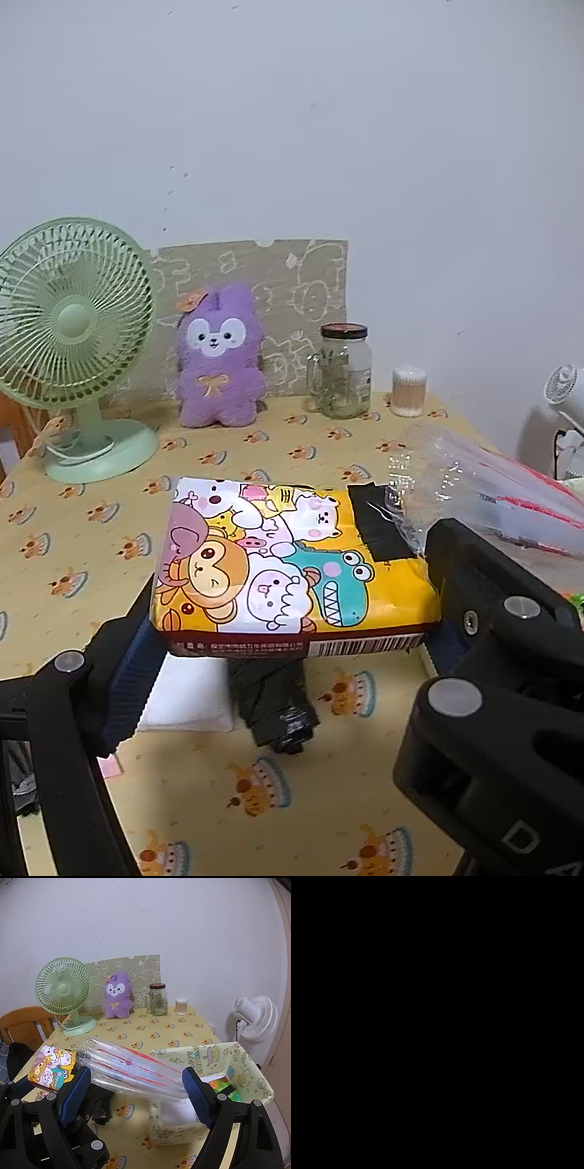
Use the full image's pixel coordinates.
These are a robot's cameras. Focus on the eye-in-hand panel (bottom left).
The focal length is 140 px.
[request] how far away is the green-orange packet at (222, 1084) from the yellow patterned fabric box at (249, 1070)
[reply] About 6.7 cm.
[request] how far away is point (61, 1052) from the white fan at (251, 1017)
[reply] About 80.0 cm.
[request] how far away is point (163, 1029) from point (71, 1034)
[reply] About 38.9 cm.
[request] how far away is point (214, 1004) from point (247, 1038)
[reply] About 28.2 cm.
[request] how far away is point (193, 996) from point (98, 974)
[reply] About 52.7 cm.
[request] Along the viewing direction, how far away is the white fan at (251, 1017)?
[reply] About 57.2 cm.
